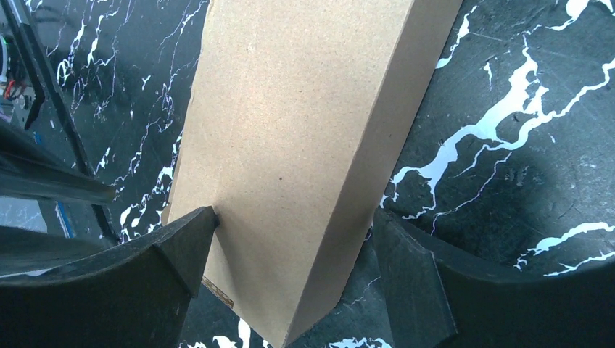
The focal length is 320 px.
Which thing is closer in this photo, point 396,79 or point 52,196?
point 396,79

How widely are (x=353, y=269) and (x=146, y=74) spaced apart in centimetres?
23.2

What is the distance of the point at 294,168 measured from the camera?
126mm

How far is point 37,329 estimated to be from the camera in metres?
0.054

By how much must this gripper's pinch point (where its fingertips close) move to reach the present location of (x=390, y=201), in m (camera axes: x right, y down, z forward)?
(0.049, -0.005, 0.008)

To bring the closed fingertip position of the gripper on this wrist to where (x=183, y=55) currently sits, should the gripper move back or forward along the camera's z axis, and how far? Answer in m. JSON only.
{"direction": "forward", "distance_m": 0.088}

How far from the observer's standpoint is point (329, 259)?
13.7cm

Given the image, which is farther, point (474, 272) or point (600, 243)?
point (600, 243)

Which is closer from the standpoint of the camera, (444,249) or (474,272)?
(474,272)

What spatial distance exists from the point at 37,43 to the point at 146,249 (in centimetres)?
46.4

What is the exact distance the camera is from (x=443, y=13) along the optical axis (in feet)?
0.407

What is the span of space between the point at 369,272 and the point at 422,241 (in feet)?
0.245

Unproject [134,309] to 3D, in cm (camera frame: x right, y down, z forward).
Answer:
(-4.5, 3.4, 8.0)

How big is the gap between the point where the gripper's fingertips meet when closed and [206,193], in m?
0.043

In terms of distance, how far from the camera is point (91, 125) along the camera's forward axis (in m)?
0.327

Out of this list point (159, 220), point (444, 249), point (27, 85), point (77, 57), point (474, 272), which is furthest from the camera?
point (27, 85)

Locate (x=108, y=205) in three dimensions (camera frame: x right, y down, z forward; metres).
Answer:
(-0.202, 0.029, 0.316)

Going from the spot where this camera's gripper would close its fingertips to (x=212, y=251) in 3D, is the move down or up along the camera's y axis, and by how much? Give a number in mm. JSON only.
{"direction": "down", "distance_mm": 19}

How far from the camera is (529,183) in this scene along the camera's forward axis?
125 millimetres

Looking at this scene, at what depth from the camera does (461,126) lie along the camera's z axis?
13.8 cm

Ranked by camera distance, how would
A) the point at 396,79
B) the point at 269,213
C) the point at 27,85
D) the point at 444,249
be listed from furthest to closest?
1. the point at 27,85
2. the point at 269,213
3. the point at 396,79
4. the point at 444,249

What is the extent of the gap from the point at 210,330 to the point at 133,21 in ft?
0.880

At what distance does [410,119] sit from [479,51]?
3.9 cm

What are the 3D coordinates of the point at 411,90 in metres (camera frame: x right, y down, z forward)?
(0.043, -0.036, 0.130)

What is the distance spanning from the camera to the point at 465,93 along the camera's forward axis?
5.35 inches

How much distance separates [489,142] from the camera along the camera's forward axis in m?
0.132

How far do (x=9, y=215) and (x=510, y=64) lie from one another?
670mm
